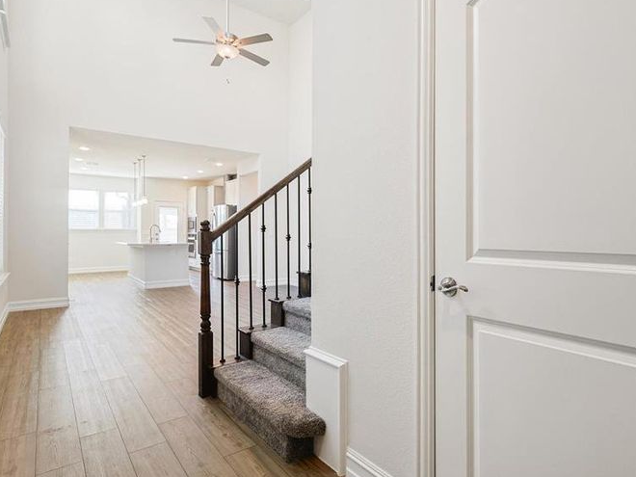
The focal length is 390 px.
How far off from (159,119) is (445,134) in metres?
5.98

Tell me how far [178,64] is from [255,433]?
20.0ft

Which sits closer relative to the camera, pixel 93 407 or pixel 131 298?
pixel 93 407

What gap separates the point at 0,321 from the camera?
453 cm

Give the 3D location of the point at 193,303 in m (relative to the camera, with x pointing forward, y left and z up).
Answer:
(5.95, 1.81, -0.96)

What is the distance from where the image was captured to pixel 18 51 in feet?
17.7

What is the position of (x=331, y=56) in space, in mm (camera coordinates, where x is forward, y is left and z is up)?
(1770, -67, 832)

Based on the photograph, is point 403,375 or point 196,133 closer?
point 403,375

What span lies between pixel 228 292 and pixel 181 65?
3769 mm

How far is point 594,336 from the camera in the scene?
2.98 feet

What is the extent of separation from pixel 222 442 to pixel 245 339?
0.80 metres

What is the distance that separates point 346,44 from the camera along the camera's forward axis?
1671mm

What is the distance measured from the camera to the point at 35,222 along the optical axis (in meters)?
5.62

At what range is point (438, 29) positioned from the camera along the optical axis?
126 cm

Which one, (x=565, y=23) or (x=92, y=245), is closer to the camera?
(x=565, y=23)

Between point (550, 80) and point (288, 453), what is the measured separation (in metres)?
1.81

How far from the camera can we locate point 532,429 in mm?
1047

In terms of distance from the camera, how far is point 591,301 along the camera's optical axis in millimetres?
912

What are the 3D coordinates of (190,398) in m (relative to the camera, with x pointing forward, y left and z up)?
(2.55, 0.80, -1.02)

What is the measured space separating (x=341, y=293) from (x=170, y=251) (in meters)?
6.68

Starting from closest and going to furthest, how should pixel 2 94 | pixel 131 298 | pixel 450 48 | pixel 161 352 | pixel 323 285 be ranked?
1. pixel 450 48
2. pixel 323 285
3. pixel 161 352
4. pixel 2 94
5. pixel 131 298

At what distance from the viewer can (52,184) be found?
5.66 meters

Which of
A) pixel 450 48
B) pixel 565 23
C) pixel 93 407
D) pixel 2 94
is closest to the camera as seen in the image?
pixel 565 23
